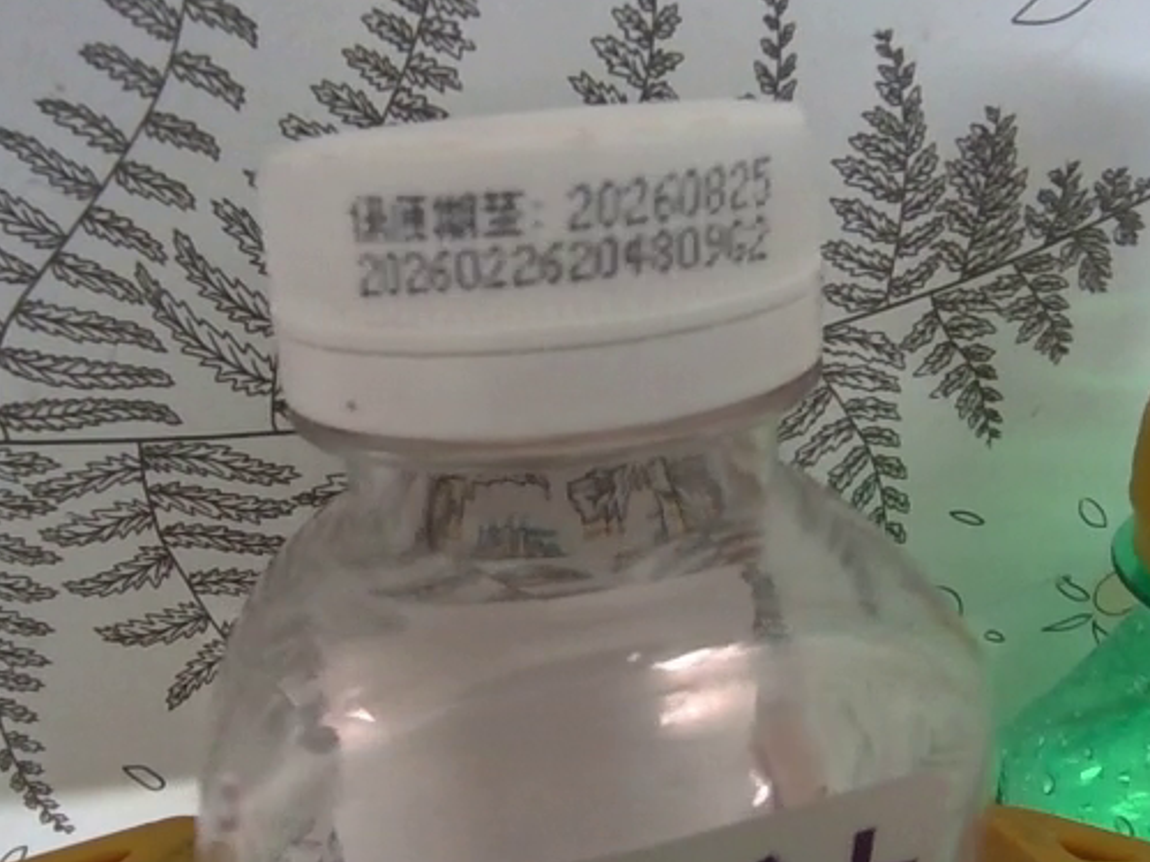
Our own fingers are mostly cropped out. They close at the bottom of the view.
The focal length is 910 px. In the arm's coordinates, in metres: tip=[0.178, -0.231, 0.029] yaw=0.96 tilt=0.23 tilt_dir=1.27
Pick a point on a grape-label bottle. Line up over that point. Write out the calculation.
Grape-label bottle: at (593, 777)
Going straight down, the gripper lands at: (589, 856)
Gap right in the picture ≈ -0.004 m
Gap up in the picture ≈ 0.027 m
Picture right, in the arm's axes = (cos(yaw), sin(yaw)) = (cos(0.96), sin(0.96)) = (0.574, 0.819)
Picture up, in the arm's axes = (-sin(yaw), cos(yaw)) = (-0.819, 0.574)
Move = gap right · picture right + gap up · picture up = -0.004 · (0.574, 0.819) + 0.027 · (-0.819, 0.574) = (-0.024, 0.012) m
Goal = tip + move = (0.178, -0.231) + (-0.024, 0.012) = (0.154, -0.219) m
Length of the move = √((-0.024)² + 0.012²) = 0.027 m
Lined up before the move (within 0.02 m)? 0.027 ≥ 0.02, so no
